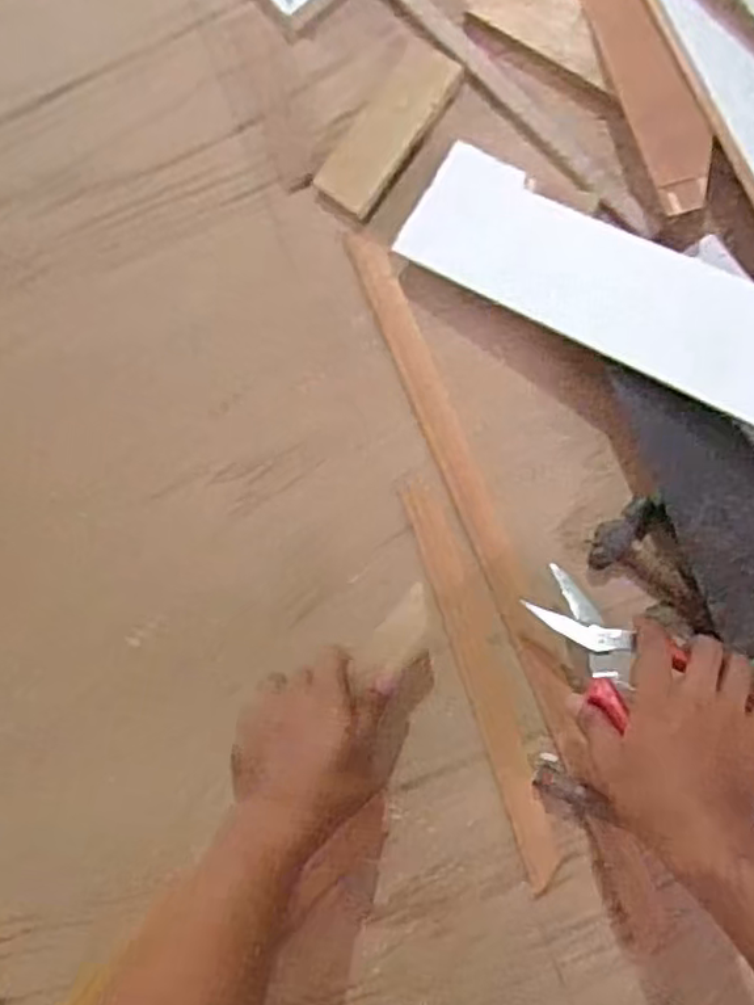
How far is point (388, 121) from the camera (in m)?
0.675
